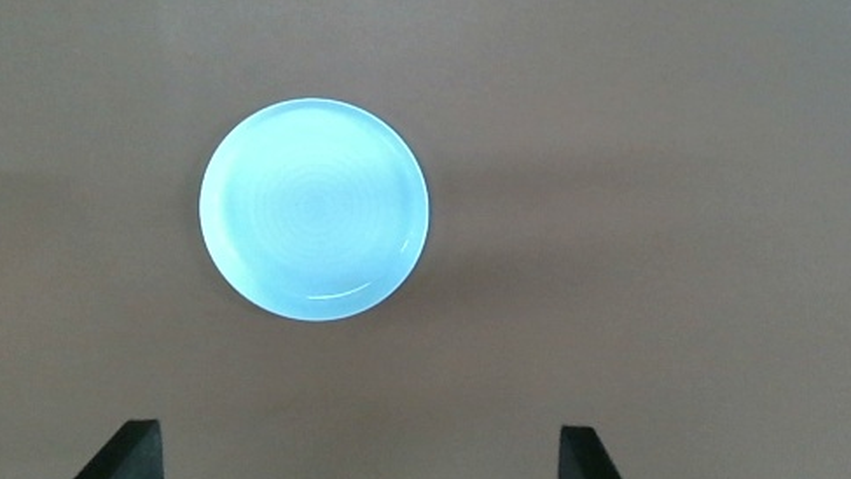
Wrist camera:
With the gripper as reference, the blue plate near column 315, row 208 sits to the left.
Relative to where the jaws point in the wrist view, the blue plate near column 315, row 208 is 0.2 cm up.
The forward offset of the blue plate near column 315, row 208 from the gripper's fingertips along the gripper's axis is 40.3 cm.
